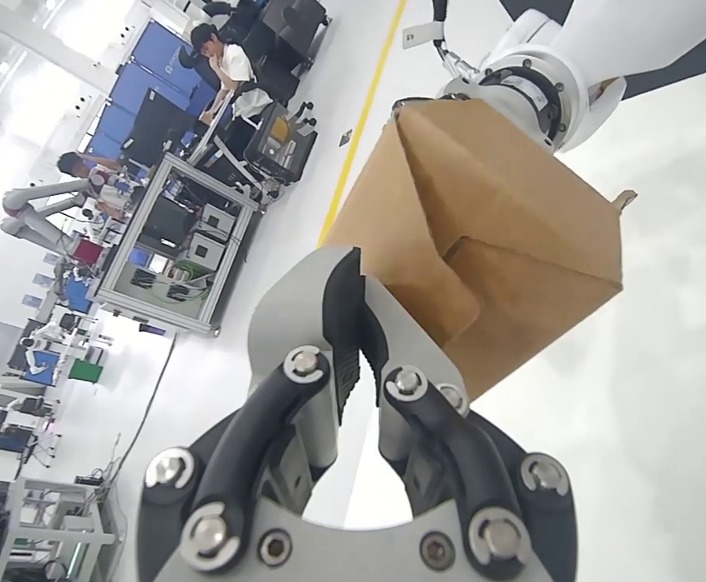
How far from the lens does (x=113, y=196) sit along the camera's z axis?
3.255 m

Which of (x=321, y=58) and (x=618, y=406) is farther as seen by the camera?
(x=321, y=58)

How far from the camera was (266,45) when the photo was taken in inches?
152.73

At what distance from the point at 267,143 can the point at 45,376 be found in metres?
6.603

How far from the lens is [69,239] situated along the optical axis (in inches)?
114.99

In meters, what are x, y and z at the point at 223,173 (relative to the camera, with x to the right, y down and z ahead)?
(-1.106, -1.003, 3.240)

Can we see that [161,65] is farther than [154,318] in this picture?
Yes

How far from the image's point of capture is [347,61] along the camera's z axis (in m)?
3.288

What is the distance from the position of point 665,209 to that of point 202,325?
10.071ft

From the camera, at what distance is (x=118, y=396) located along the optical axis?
4841 mm

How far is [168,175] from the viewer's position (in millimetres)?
3226

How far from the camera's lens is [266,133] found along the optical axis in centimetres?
294.3

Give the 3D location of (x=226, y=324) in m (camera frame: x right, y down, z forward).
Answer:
(-0.990, 0.267, 3.014)

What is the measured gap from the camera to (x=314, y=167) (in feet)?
9.566

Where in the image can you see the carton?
(498, 233)

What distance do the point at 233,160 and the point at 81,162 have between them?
1.373 metres

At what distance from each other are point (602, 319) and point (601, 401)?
92mm

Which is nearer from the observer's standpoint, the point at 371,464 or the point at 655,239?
the point at 655,239
